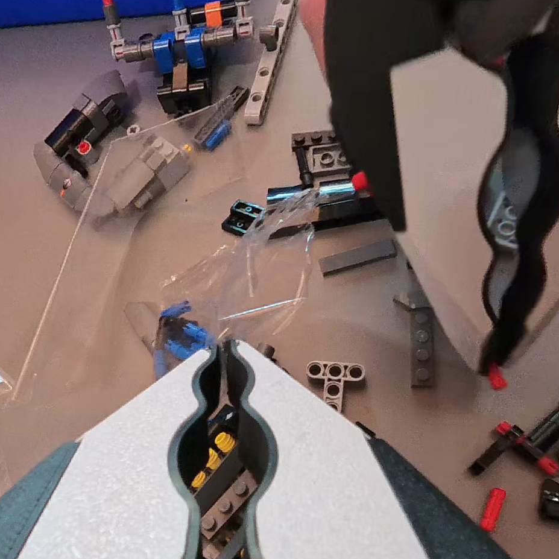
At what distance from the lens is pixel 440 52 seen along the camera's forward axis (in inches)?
5.21

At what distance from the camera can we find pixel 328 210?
235mm

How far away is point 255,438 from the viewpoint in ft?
0.311

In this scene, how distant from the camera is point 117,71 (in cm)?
28.9

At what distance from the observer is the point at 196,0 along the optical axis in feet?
1.049

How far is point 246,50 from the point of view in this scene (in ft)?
1.005
